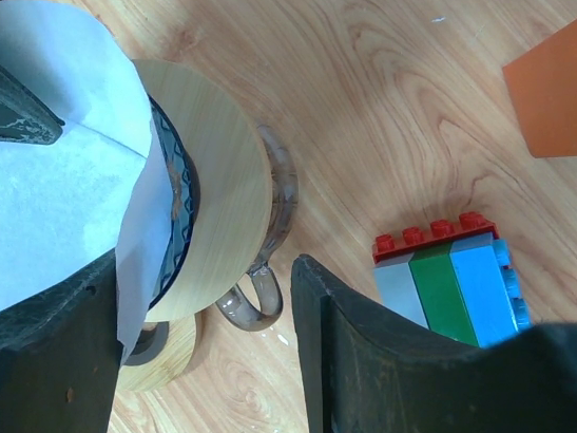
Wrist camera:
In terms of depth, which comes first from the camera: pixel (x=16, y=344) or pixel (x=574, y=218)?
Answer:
pixel (x=16, y=344)
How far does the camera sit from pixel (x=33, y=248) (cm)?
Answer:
about 13.2 centimeters
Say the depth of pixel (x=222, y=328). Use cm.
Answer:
about 31.6 centimeters
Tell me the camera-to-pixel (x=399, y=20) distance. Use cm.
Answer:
about 27.5 centimeters
